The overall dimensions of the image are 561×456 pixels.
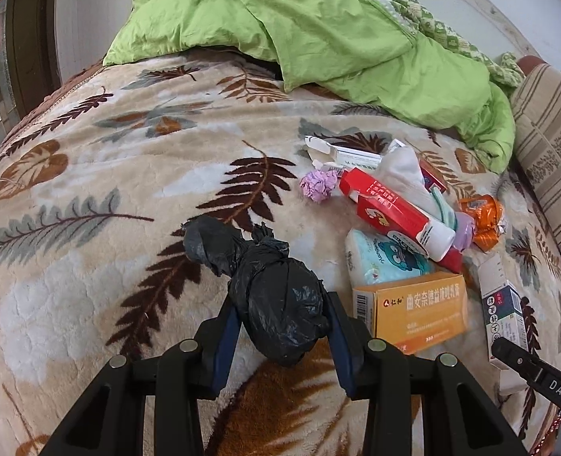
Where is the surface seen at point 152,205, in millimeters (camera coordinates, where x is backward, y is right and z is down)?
(-177, -102, -19)

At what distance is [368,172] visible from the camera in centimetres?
24.6

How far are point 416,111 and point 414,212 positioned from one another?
16.71 inches

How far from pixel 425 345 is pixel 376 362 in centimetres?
9.4

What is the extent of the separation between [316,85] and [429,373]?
19.18 inches

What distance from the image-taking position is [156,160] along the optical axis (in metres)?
0.208

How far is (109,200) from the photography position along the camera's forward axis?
17.0 cm

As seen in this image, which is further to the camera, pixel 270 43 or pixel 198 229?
pixel 270 43

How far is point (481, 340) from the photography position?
0.154 m

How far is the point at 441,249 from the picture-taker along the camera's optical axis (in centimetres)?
16.1

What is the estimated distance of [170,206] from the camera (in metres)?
0.181

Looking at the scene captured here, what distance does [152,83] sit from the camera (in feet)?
1.062

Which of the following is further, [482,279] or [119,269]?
[482,279]

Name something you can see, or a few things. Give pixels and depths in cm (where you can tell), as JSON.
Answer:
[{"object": "purple paper ball", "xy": [318, 185], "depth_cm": 20.8}, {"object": "knotted black plastic bag", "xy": [280, 301], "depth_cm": 9.6}, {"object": "striped cushion", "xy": [559, 161]}, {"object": "orange wrapper", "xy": [483, 221], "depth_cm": 20.5}, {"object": "red box", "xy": [392, 209], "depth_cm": 16.1}, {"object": "yellow carton", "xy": [416, 312], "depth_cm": 12.9}]

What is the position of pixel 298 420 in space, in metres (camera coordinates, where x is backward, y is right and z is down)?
(-0.103, 0.010, 0.105)

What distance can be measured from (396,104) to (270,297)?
1.679ft

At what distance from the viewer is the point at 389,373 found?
0.060 m

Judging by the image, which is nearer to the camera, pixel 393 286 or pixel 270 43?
pixel 393 286
